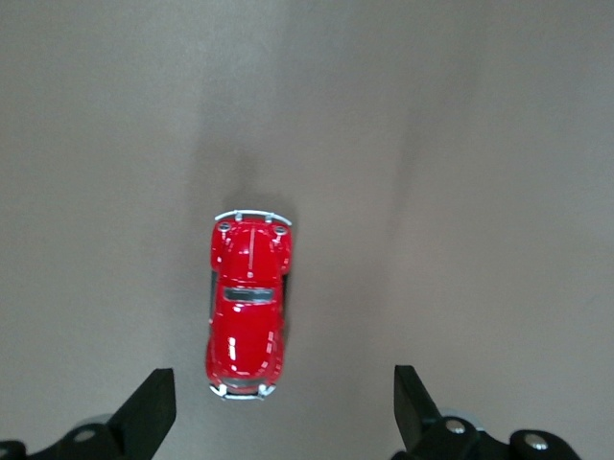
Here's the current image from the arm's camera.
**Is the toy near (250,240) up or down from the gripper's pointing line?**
up

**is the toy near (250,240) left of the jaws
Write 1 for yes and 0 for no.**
1

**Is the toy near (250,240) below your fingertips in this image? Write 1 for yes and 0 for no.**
0

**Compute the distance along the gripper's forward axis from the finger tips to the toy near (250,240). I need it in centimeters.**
5.2 cm

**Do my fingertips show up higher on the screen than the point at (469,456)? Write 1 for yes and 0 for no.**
1

